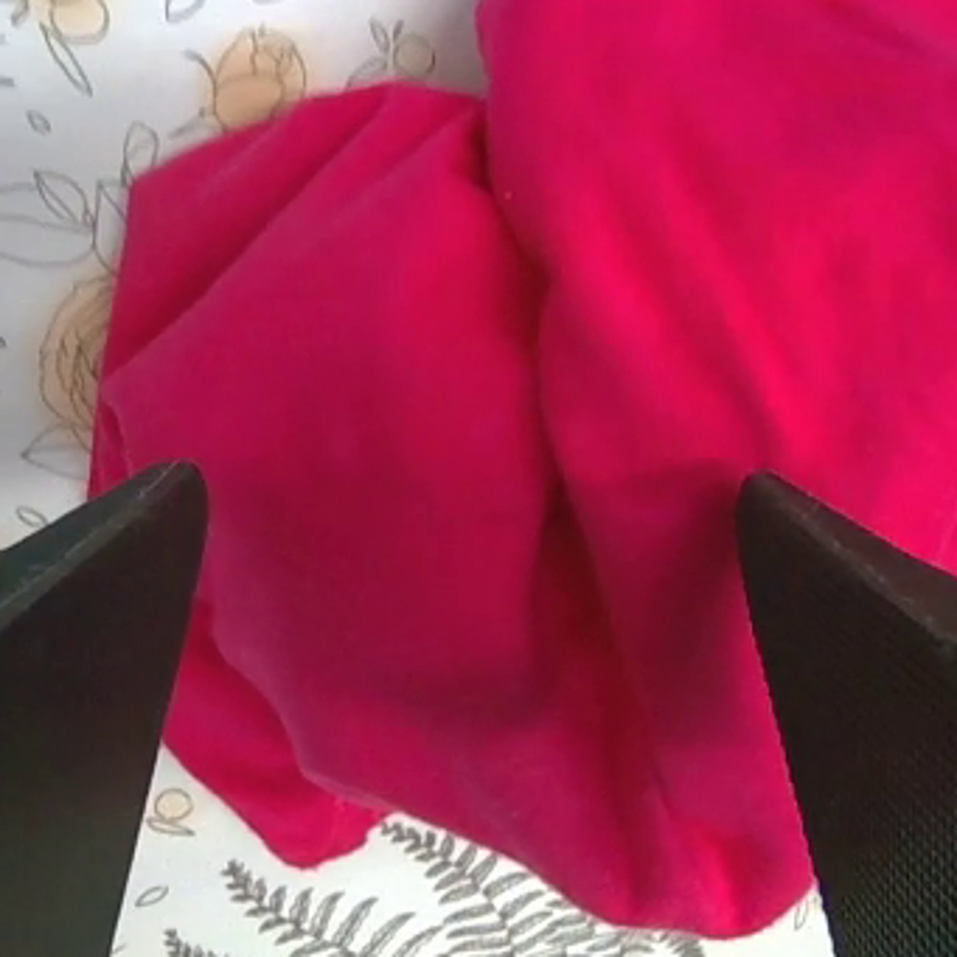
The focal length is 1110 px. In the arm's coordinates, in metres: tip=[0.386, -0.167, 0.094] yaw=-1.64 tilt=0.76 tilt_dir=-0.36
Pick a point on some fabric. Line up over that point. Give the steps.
Fabric: at (907, 220)
Spot straight below the gripper: (445, 471)
Offset right in the image ≈ 0.061 m
Offset up in the image ≈ 0.036 m
Image right, in the arm's axes = (cos(yaw), sin(yaw)) = (cos(-1.64), sin(-1.64)) = (-0.069, -0.998)
Image up, in the arm's axes = (-sin(yaw), cos(yaw)) = (0.998, -0.069)
Move = offset right × image right + offset up × image up = 0.061 × (-0.069, -0.998) + 0.036 × (0.998, -0.069) = (0.032, -0.063) m
Target = tip + move = (0.386, -0.167) + (0.032, -0.063) = (0.418, -0.230) m
Length of the move = √(0.032² + (-0.063)²) = 0.071 m
Lined up before moving (within 0.02 m)? 0.071 ≥ 0.02, so no
